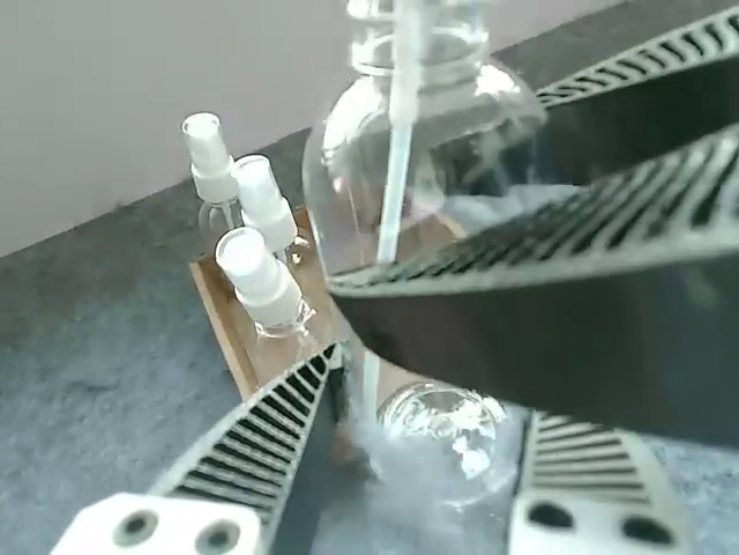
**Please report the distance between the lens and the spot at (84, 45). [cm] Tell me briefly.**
The spot at (84, 45) sits 38.2 cm from the camera.

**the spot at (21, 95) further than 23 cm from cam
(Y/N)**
Y

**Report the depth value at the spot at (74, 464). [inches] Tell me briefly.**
The range from the camera to the spot at (74, 464) is 11.4 in.

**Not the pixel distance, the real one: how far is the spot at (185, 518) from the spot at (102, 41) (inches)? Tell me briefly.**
Straight-line distance, the spot at (185, 518) to the spot at (102, 41): 16.2 in.

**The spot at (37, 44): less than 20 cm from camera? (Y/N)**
N

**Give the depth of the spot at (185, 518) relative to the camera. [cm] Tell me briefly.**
The spot at (185, 518) sits 7.5 cm from the camera.

